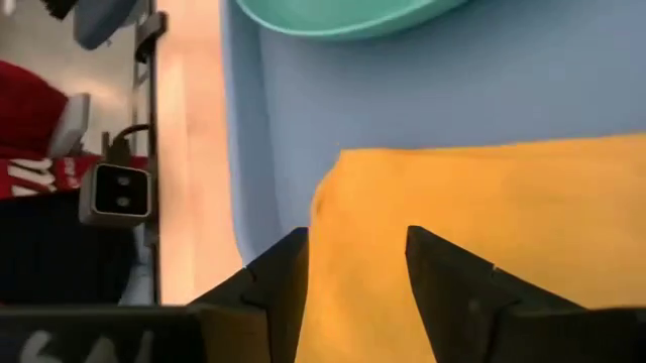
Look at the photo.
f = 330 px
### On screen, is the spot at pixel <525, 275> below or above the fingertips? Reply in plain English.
In the photo, the spot at pixel <525, 275> is below the fingertips.

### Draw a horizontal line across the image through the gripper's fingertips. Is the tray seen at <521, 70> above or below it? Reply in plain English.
The tray seen at <521, 70> appears above the gripper's fingertips in the image.

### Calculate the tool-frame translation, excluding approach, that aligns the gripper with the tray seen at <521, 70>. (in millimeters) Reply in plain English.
The gripper should go 73 millimeters to the right and 52 millimeters up.

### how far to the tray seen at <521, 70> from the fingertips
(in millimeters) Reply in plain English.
Distance is 103 millimeters.

